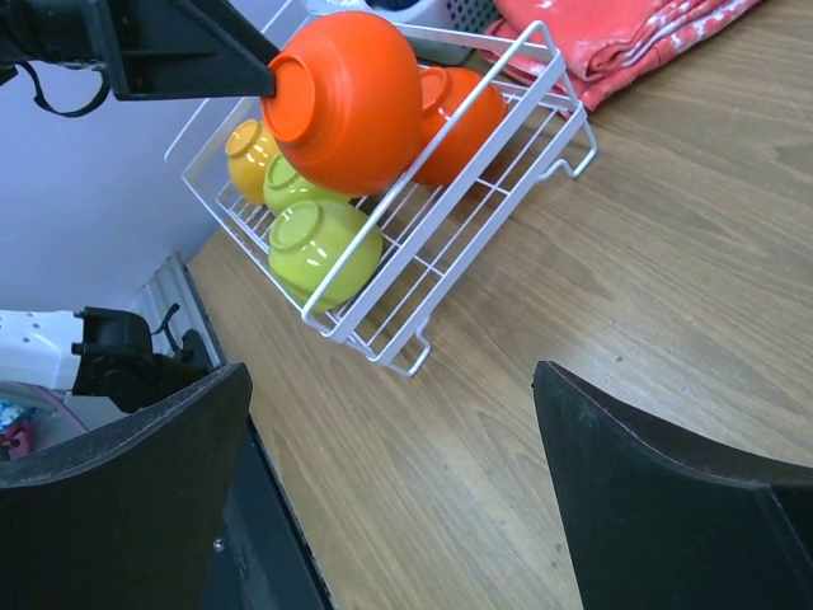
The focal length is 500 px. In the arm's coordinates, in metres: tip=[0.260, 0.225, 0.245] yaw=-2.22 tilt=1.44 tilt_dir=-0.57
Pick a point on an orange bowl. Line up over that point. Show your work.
Orange bowl: pixel (343, 115)
Going straight down, the gripper lands at: (590, 498)
Error right in the picture ≈ -0.046 m
Error up in the picture ≈ 0.173 m
Picture right, in the arm's axes = (cos(yaw), sin(yaw)) = (cos(-2.22), sin(-2.22)) = (-0.605, -0.797)
Picture up, in the arm's axes = (-sin(yaw), cos(yaw)) = (0.797, -0.605)
Move = error right × picture right + error up × picture up = -0.046 × (-0.605, -0.797) + 0.173 × (0.797, -0.605) = (0.166, -0.068) m
Target = tip + move = (0.260, 0.225) + (0.166, -0.068) = (0.426, 0.157) m
Length of the move = √(0.166² + (-0.068)²) = 0.179 m
Lined up before the move (within 0.02 m)? 0.179 ≥ 0.02, so no
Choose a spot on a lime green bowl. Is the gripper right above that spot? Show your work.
Lime green bowl: pixel (309, 235)
Going straight down, the gripper lands at: (590, 498)
Error right in the picture ≈ -0.164 m
Error up in the picture ≈ 0.211 m
Picture right, in the arm's axes = (cos(yaw), sin(yaw)) = (cos(-2.22), sin(-2.22)) = (-0.605, -0.797)
Picture up, in the arm's axes = (-sin(yaw), cos(yaw)) = (0.797, -0.605)
Move = error right × picture right + error up × picture up = -0.164 × (-0.605, -0.797) + 0.211 × (0.797, -0.605) = (0.267, 0.003) m
Target = tip + move = (0.260, 0.225) + (0.267, 0.003) = (0.527, 0.228) m
Length of the move = √(0.267² + 0.003²) = 0.267 m
Lined up (within 0.02 m)? 0.267 ≥ 0.02, so no
